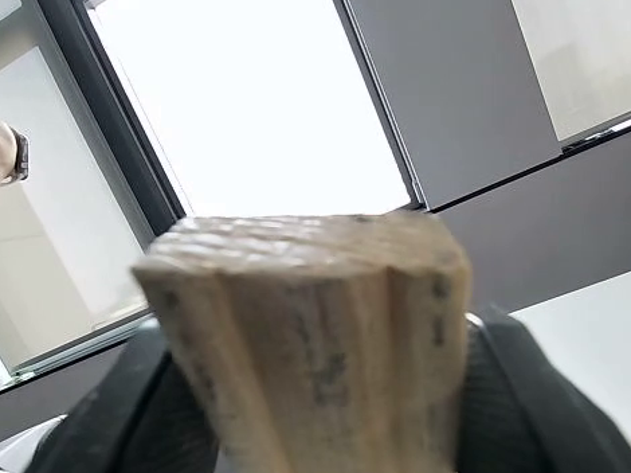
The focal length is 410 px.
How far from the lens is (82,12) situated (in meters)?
1.602

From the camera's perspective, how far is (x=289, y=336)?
0.203 ft

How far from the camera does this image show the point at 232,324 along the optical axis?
0.063 m

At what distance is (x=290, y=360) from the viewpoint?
63 millimetres

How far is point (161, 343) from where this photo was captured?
0.069 metres

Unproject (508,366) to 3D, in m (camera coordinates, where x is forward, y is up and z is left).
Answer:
(0.059, -0.020, -0.029)

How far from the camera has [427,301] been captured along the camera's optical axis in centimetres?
6.0

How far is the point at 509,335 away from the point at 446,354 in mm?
11

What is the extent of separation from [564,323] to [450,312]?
793 millimetres

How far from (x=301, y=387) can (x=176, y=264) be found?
28 mm

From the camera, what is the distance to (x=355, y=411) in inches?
2.57

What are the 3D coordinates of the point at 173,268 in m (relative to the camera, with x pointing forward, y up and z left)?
(0.063, -0.005, 0.021)

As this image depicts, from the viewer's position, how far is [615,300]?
70.6 centimetres

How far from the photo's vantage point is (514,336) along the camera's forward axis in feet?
0.209

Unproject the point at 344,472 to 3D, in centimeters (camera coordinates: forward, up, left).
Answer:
(7.0, -4.3, -0.5)
